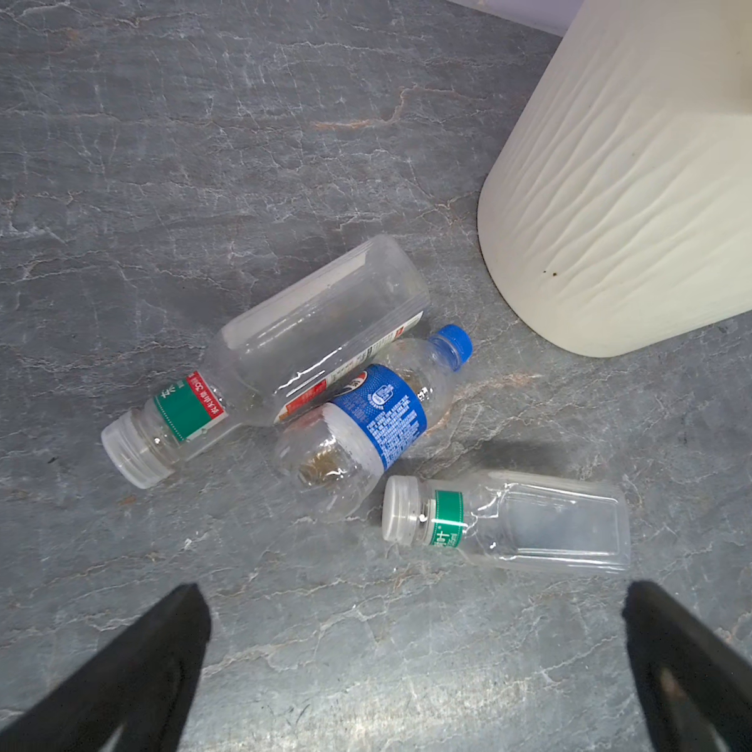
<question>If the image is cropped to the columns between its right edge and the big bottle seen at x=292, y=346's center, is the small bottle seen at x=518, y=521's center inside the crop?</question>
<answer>yes</answer>
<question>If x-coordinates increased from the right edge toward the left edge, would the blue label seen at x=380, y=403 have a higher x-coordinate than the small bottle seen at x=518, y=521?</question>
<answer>yes</answer>
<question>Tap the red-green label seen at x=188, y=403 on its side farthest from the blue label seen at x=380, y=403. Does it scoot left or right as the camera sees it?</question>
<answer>right</answer>
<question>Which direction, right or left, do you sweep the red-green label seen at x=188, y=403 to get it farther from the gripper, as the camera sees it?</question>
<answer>left</answer>
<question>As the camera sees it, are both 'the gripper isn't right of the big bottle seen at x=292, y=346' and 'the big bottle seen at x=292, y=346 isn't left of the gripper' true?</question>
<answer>no</answer>
